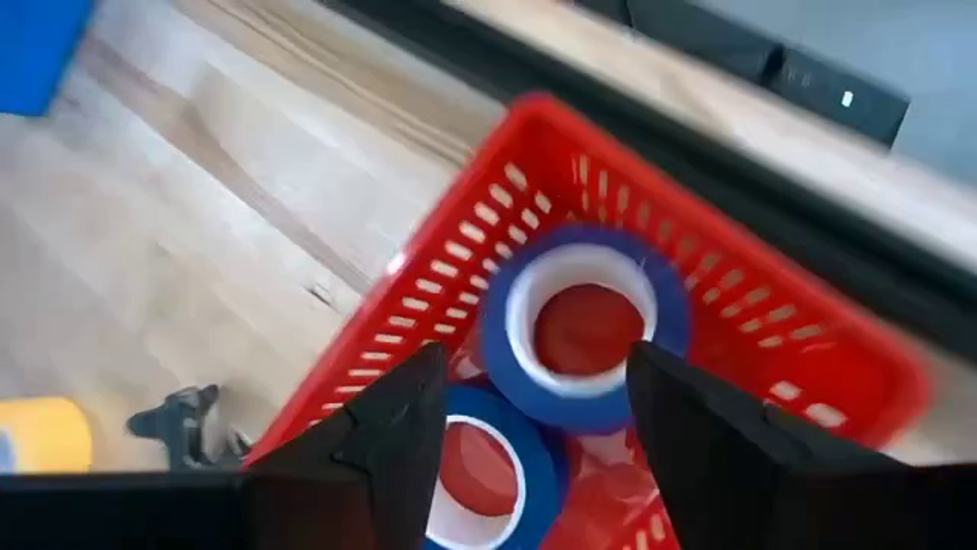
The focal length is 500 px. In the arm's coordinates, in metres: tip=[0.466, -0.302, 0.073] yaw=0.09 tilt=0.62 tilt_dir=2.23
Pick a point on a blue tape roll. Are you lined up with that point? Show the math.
Blue tape roll: pixel (577, 404)
Spot straight below the gripper: (592, 357)
Gap right in the image ≈ 0.001 m
Gap up in the image ≈ -0.013 m
Image right, in the arm's axes = (cos(yaw), sin(yaw)) = (cos(0.09), sin(0.09)) = (0.996, 0.090)
Image up, in the arm's axes = (-sin(yaw), cos(yaw)) = (-0.090, 0.996)
Move = gap right × image right + gap up × image up = 0.001 × (0.996, 0.090) + (-0.013) × (-0.090, 0.996) = (0.002, -0.013) m
Target = tip + move = (0.466, -0.302) + (0.002, -0.013) = (0.468, -0.315) m
Distance to move = √(0.002² + (-0.013)²) = 0.013 m
Lined up (within 0.02 m)? 0.013 < 0.02, so yes
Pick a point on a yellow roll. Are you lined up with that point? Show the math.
Yellow roll: pixel (46, 434)
Spot straight below the gripper: (592, 357)
Gap right in the image ≈ -0.250 m
Gap up in the image ≈ -0.038 m
Image right, in the arm's axes = (cos(yaw), sin(yaw)) = (cos(0.09), sin(0.09)) = (0.996, 0.090)
Image up, in the arm's axes = (-sin(yaw), cos(yaw)) = (-0.090, 0.996)
Move = gap right × image right + gap up × image up = -0.250 × (0.996, 0.090) + (-0.038) × (-0.090, 0.996) = (-0.246, -0.060) m
Target = tip + move = (0.466, -0.302) + (-0.246, -0.060) = (0.220, -0.362) m
Distance to move = √((-0.246)² + (-0.060)²) = 0.253 m
Lined up (within 0.02 m)? 0.253 ≥ 0.02, so no
